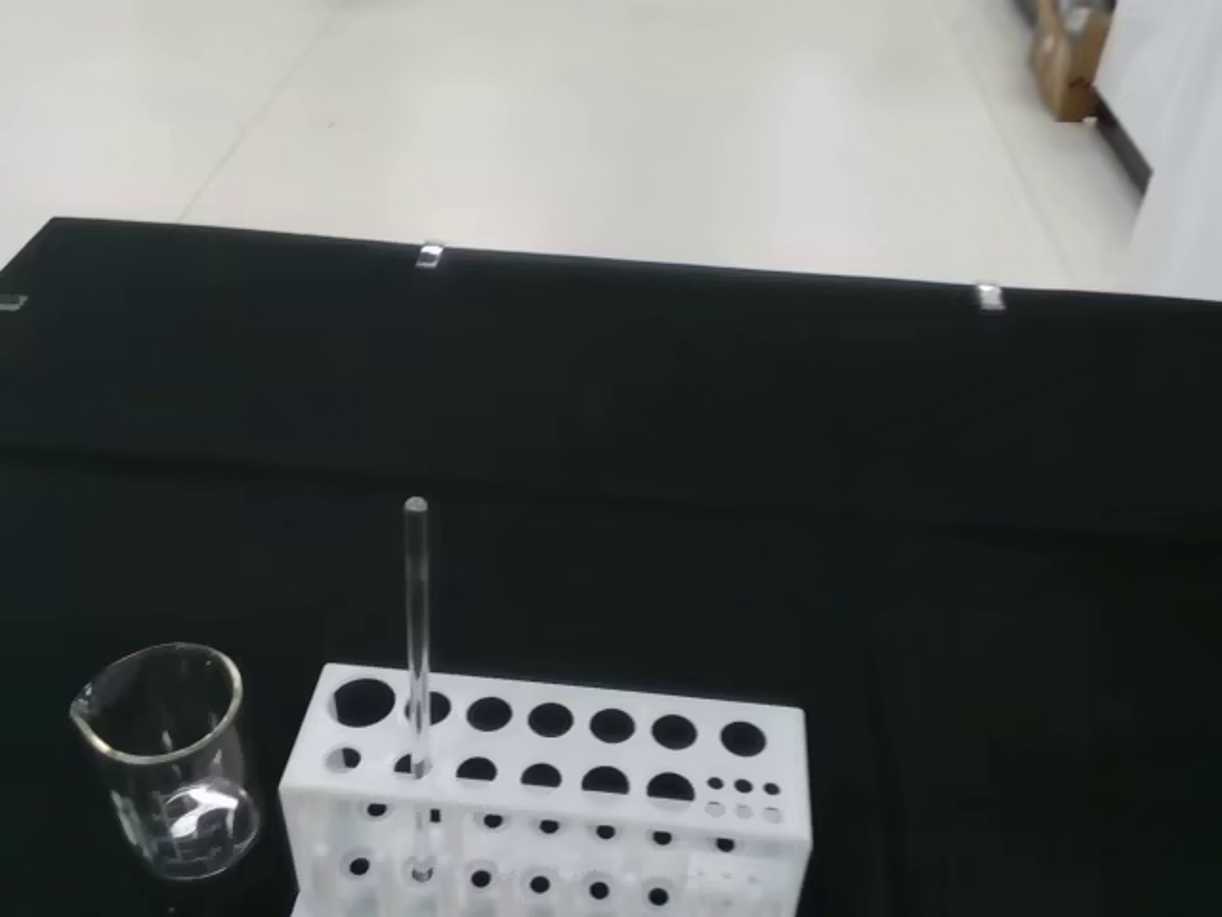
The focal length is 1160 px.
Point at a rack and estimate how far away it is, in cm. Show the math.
Location: (554, 801)
Edge pixels: (279, 789), (808, 789)
Span in pixels = 808 − 279 = 529 px
Actual span ≈ 22.8 cm
Depth = focal length × actual span ÷ span in pixels = 1160 × 22.8 ÷ 529 = 50.0 cm
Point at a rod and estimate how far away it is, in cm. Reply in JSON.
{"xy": [415, 631], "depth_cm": 45.0}
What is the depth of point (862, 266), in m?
2.691
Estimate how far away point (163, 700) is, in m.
0.554
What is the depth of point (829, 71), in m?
3.639
